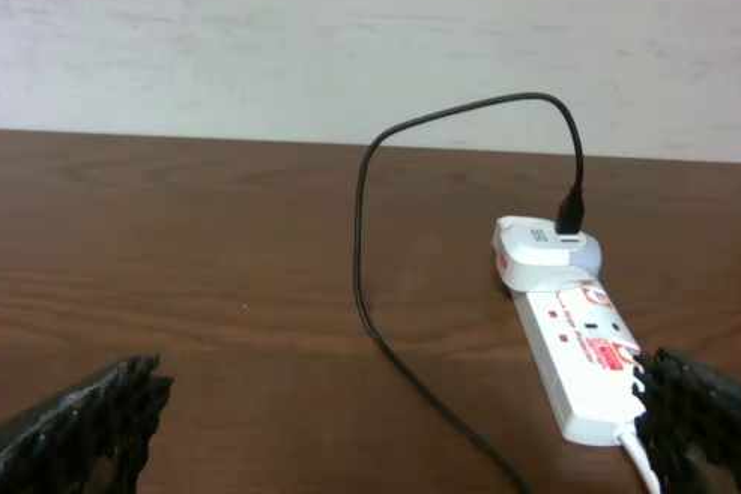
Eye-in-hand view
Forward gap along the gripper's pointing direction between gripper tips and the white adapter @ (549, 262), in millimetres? 223 mm
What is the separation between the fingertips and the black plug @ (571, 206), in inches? 11 in
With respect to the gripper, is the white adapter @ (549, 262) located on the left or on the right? right
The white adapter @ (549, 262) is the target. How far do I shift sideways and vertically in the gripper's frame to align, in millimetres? right by 109 mm, down by 94 mm
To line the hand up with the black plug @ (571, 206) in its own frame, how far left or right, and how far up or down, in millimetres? right by 129 mm, down by 64 mm
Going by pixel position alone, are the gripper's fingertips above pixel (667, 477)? yes
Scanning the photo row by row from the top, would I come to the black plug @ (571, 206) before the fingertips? yes
